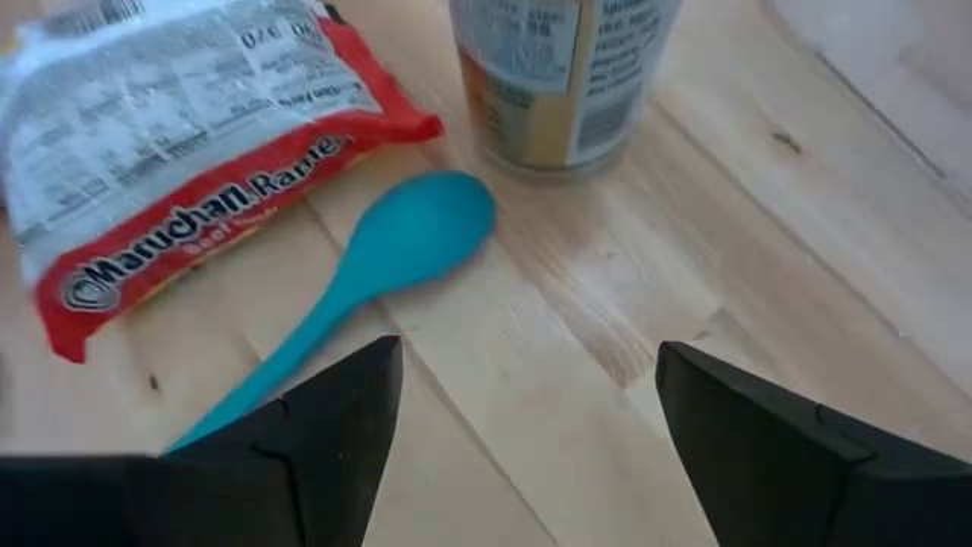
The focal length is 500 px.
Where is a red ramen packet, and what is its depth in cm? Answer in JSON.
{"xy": [187, 107], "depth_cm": 14.2}
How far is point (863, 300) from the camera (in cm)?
15.6
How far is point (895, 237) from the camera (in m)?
0.160
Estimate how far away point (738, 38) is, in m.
0.184
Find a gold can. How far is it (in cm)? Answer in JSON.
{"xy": [558, 55], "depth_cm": 10.9}
